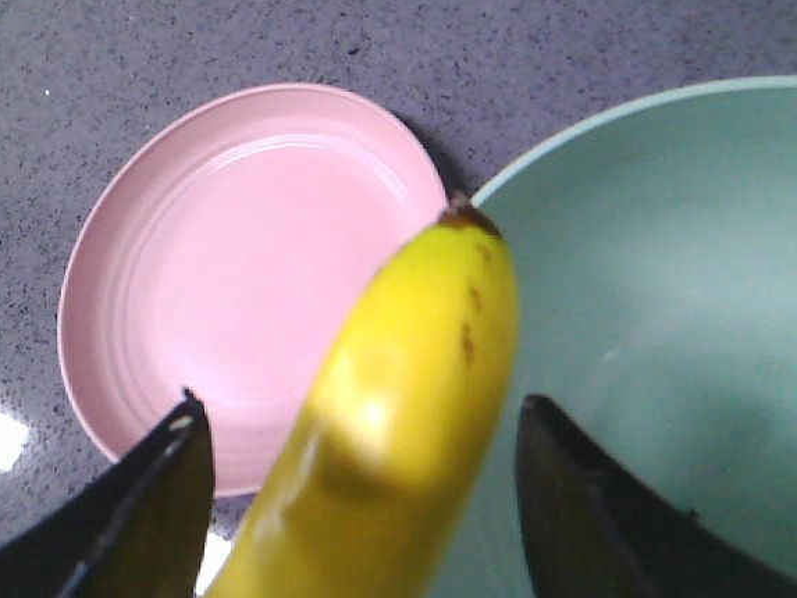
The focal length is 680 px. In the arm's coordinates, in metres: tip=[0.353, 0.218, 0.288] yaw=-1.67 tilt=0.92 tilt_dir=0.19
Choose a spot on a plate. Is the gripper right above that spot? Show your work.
Plate: pixel (242, 262)
Going straight down, the gripper lands at: (361, 445)
Offset right in the image ≈ -0.116 m
Offset up in the image ≈ 0.138 m
Image right, in the arm's axes = (cos(yaw), sin(yaw)) = (cos(-1.67), sin(-1.67)) = (-0.099, -0.995)
Image up, in the arm's axes = (-sin(yaw), cos(yaw)) = (0.995, -0.099)
Move = offset right × image right + offset up × image up = -0.116 × (-0.099, -0.995) + 0.138 × (0.995, -0.099) = (0.149, 0.102) m
Target = tip + move = (0.353, 0.218) + (0.149, 0.102) = (0.502, 0.320) m
Length of the move = √(0.149² + 0.102²) = 0.181 m
Lined up (within 0.02 m)? 0.181 ≥ 0.02, so no
